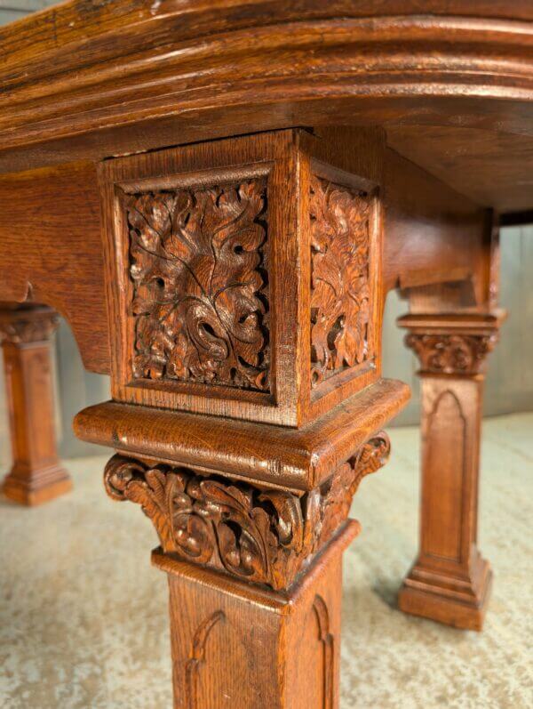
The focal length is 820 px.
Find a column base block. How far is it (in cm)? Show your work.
Position in the image: (448, 597)
Endpoints: (398, 595), (489, 598)
Span in the image = √((489 - 398)² + (598 - 595)²) = 91 px
Physical span ≈ 13.9 cm
Depth = focal length · physical span / span in the image = 820 · 13.9 / 91 = 125.3 cm
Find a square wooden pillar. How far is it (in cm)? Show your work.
Position in the image: (449, 467)
Endpoints: (447, 622), (452, 315)
Span in the image = √((452 - 447)² + (622 - 315)²) = 307 px
Physical span ≈ 47.3 cm
Depth = focal length · physical span / span in the image = 820 · 47.3 / 307 = 126.3 cm
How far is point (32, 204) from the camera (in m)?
0.704
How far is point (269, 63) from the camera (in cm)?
52.5
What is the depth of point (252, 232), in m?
0.600
